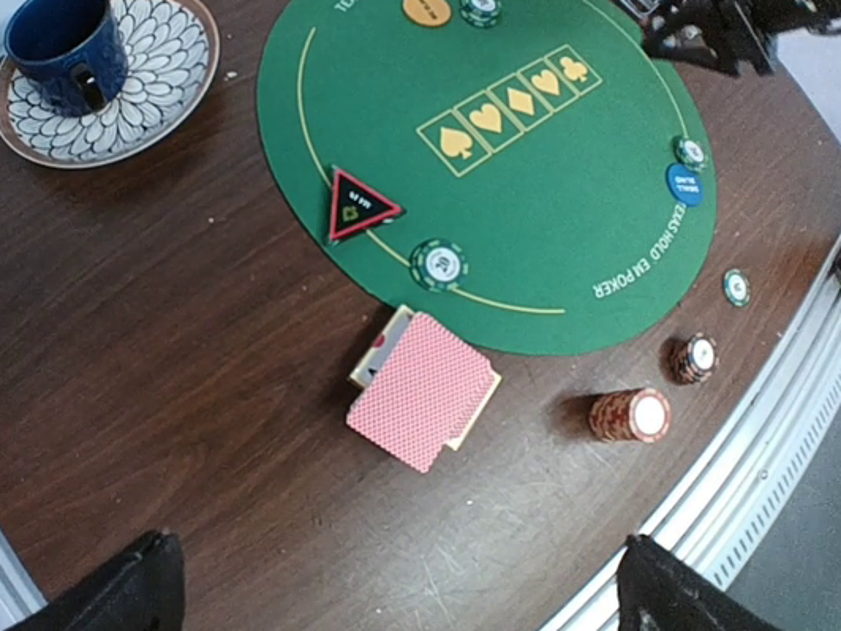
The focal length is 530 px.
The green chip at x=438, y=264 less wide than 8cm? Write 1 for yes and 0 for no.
1
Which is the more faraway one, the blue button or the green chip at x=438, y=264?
The blue button.
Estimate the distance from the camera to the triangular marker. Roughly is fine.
About 40cm.
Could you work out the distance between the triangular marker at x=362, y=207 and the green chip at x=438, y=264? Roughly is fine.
About 7cm.
